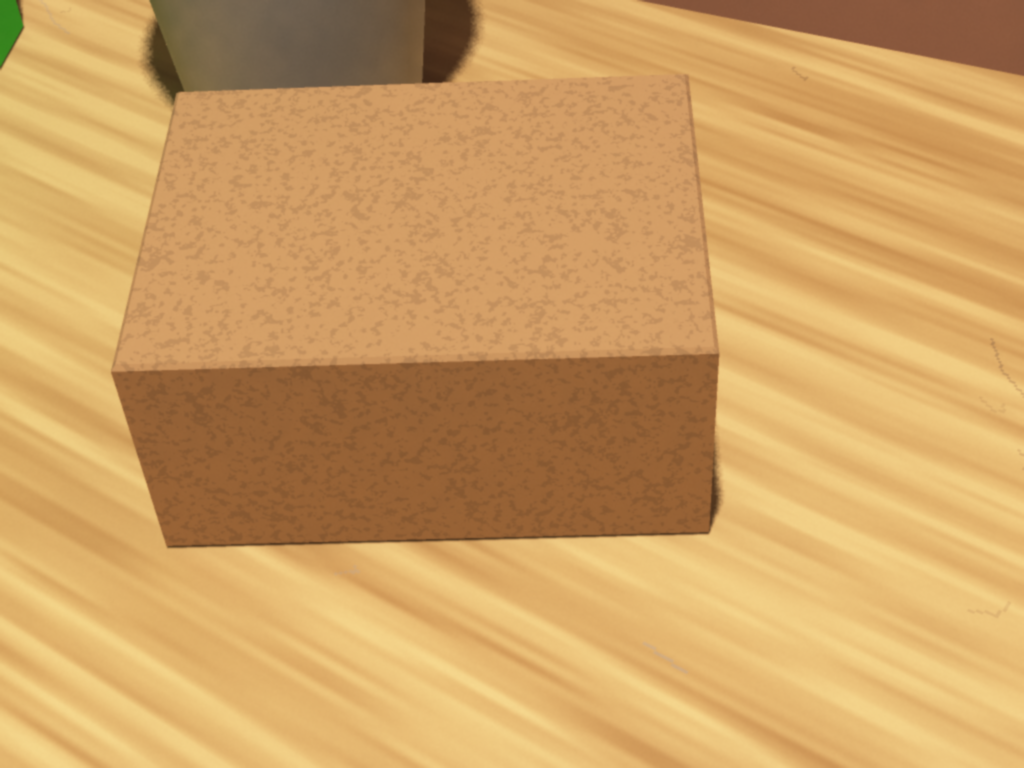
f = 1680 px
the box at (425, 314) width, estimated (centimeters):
9.6
